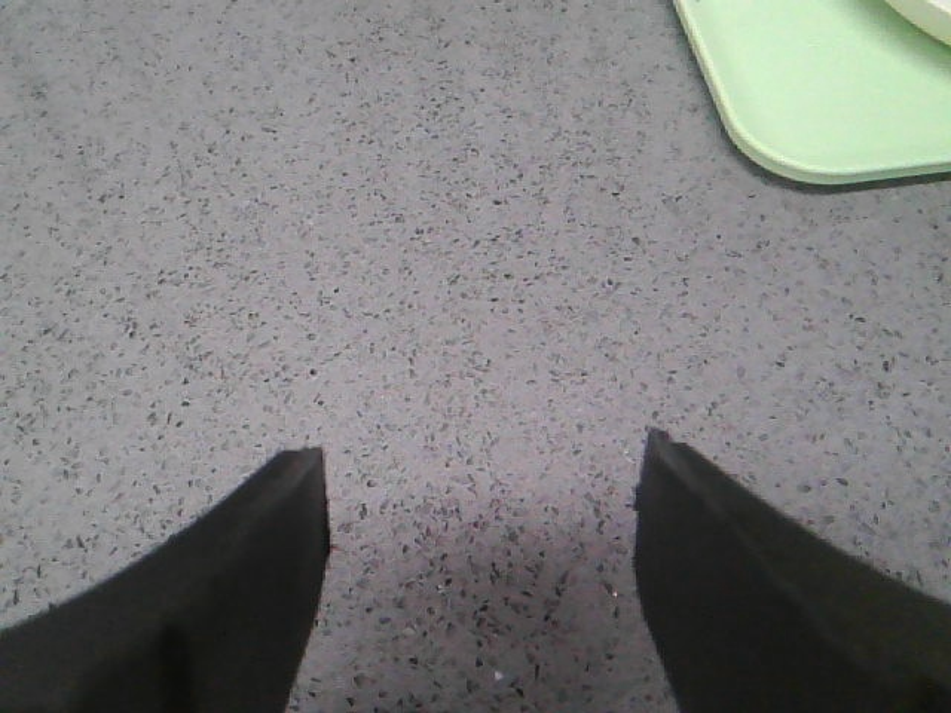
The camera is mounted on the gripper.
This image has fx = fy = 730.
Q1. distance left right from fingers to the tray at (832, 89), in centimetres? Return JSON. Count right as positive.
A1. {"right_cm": 14.8}

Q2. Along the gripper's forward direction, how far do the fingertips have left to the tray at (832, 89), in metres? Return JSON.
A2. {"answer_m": 0.216}

